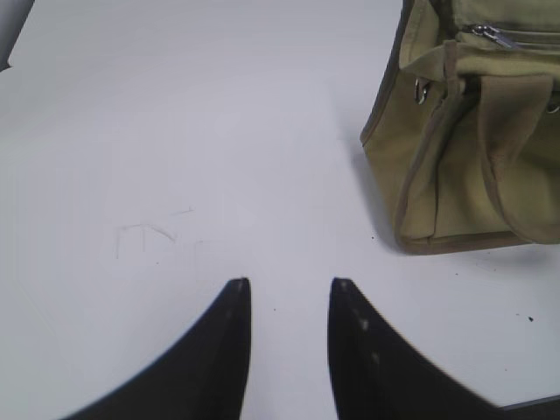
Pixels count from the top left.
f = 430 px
Now find how far the spot at pixel 208,214 is from the spot at pixel 178,391. Report lengths in cm. Digits only.
Answer: 39
The spot at pixel 52,318 is how far from the camera? Report lengths in cm. Digits only.
Answer: 38
What's the z-distance of the spot at pixel 194,245 from the camera? Report lengths in cm. Digits only.
Answer: 43
